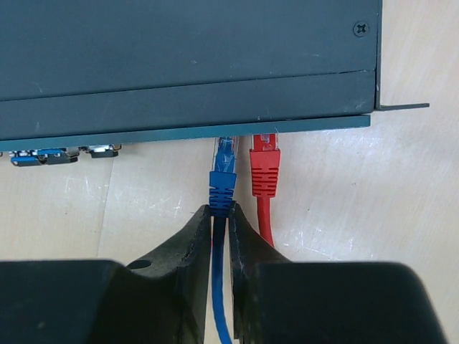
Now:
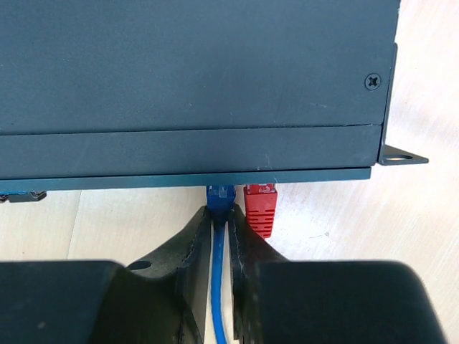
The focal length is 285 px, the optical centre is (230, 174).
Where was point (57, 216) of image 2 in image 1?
[87, 190]
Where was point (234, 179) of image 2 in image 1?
[238, 130]
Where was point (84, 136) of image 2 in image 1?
[106, 95]
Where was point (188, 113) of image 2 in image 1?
[193, 69]
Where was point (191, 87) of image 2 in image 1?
[195, 46]
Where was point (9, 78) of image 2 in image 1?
[50, 48]
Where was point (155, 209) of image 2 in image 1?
[174, 182]
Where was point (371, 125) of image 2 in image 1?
[364, 71]
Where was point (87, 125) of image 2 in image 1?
[109, 85]
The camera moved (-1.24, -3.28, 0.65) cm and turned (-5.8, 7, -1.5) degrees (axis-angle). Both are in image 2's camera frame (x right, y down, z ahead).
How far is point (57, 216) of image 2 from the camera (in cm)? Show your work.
Same point in image 1: (87, 190)
Lens distortion: small
Without the rotation = (87, 190) rotated by (5.8, -7, 1.5) degrees = (40, 157)
Shift in y = 157 - 216 = -59 px
Pixels from centre = 157 - 174 = -17 px
Depth = (focal length · move down - pixels from centre · move ahead) / shift = (285 · (-3.28) - (-17) · 0.65) / (-59) = (-934.8 - (-11.05)) / (-59) = -923.75 / (-59) = 15.7 cm
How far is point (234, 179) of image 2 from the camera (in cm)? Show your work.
Same point in image 1: (238, 130)
Lens distortion: small
Without the rotation = (238, 130) rotated by (5.8, -7, 1.5) degrees = (204, 99)
Shift in y = 99 - 179 = -80 px
Pixels from centre = 99 - 174 = -75 px
Depth = (focal length · move down - pixels from centre · move ahead) / shift = (285 · (-3.28) - (-75) · 0.65) / (-80) = (-934.8 - (-48.75)) / (-80) = -886.05 / (-80) = 11.1 cm
